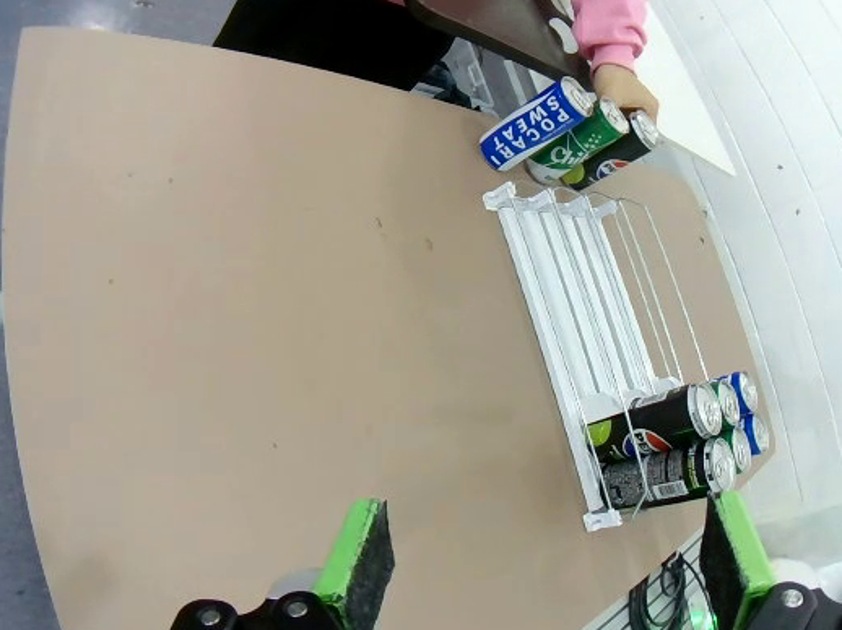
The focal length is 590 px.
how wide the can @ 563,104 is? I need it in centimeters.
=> 4.8 centimetres
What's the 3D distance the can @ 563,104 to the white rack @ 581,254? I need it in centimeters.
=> 20.3 centimetres
